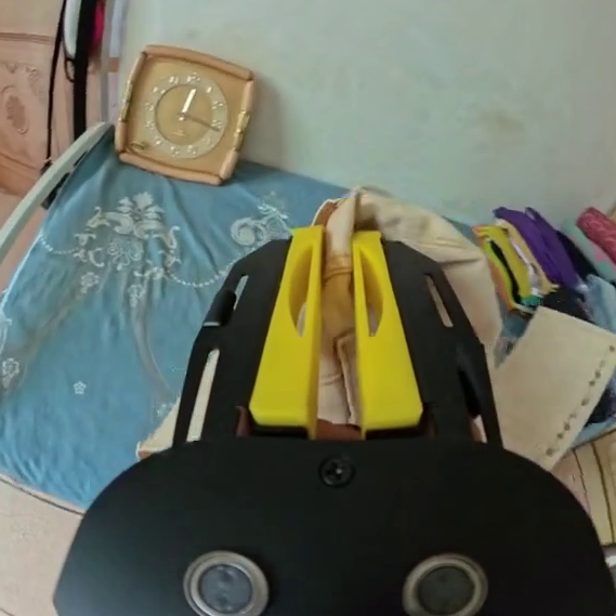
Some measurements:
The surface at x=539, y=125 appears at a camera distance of 821 millimeters.
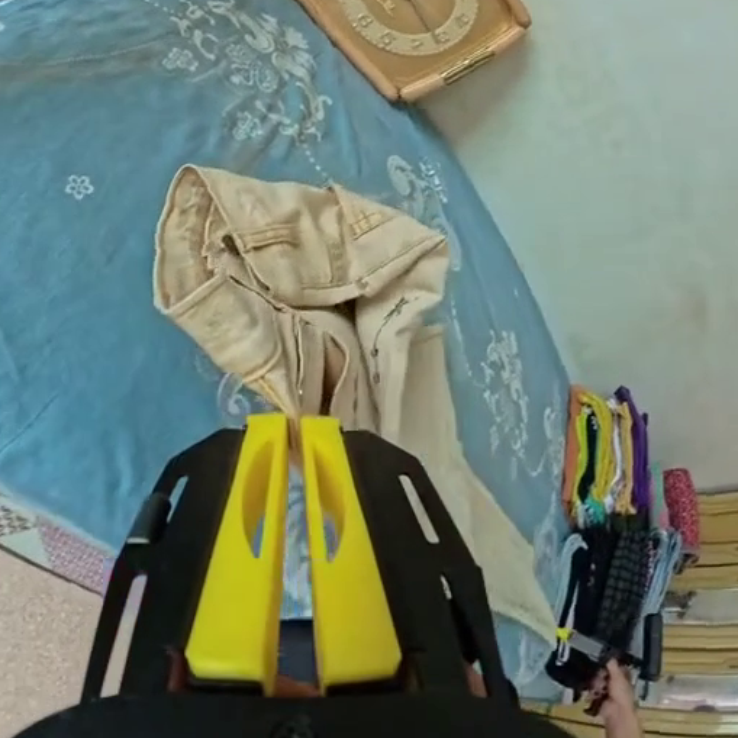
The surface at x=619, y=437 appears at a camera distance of 1146 millimeters.
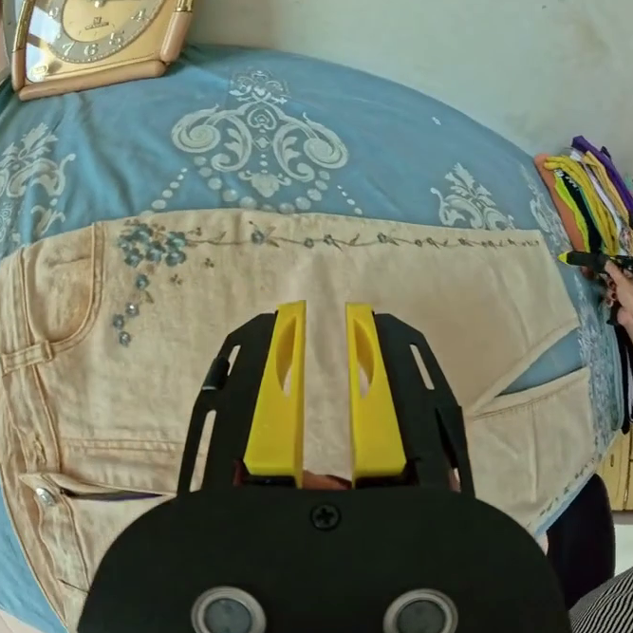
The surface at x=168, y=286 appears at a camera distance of 220 millimeters.
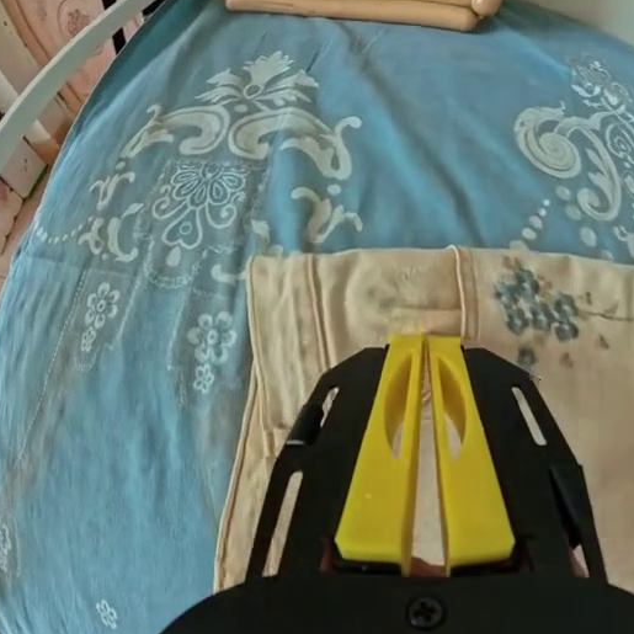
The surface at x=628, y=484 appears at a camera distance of 157 millimeters.
